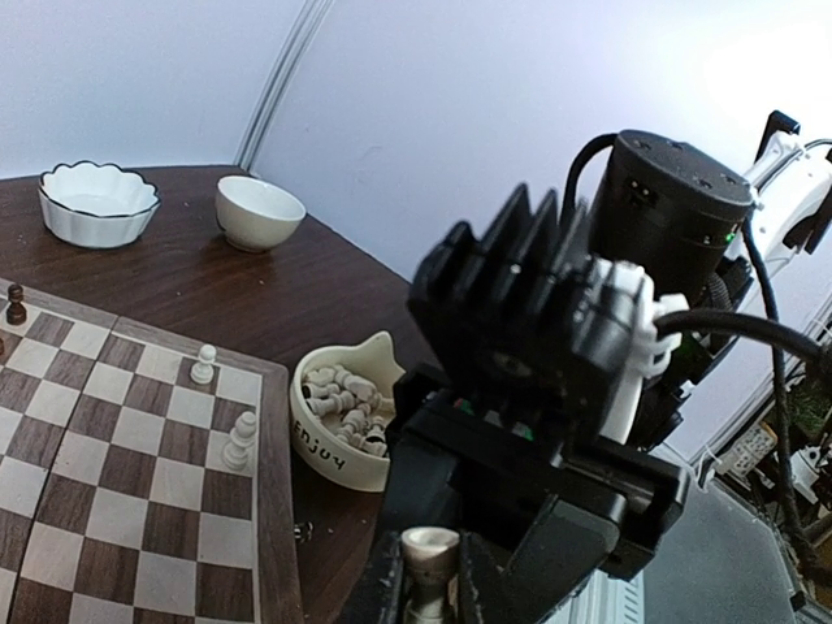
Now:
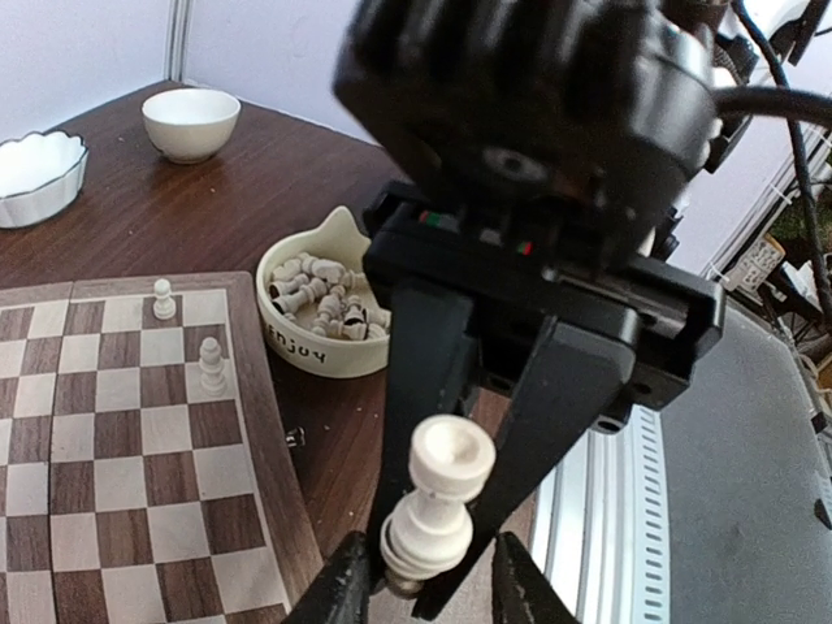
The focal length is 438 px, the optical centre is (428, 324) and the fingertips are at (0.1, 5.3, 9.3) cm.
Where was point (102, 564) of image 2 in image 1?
[75, 588]
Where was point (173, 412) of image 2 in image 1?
[189, 471]
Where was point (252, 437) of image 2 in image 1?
[262, 518]
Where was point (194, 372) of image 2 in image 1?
[218, 441]
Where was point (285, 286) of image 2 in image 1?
[317, 390]
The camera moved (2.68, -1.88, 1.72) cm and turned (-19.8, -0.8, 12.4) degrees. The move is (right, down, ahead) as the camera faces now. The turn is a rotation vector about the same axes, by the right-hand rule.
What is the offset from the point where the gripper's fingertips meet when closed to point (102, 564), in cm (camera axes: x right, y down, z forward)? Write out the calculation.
In image 1: (75, 588)
Lens distortion: too large to triangulate
Estimated depth ≈ 15.2 cm
Right of the camera ≈ -16.1 cm
Down from the camera ≈ 11.8 cm
Offset = (right, down, depth) − fingertips = (-16.1, 11.8, 15.2) − (0.1, 5.3, 9.3) = (-16.2, 6.5, 5.9) cm
Between the fingers? no
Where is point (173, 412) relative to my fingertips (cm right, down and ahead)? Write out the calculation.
In image 1: (189, 471)
Lens distortion: too large to triangulate
Estimated depth ≈ 22.4 cm
Right of the camera ≈ -14.9 cm
Down from the camera ≈ 5.1 cm
Offset = (right, down, depth) − fingertips = (-14.9, 5.1, 22.4) − (0.1, 5.3, 9.3) = (-15.0, -0.2, 13.1) cm
Between the fingers? no
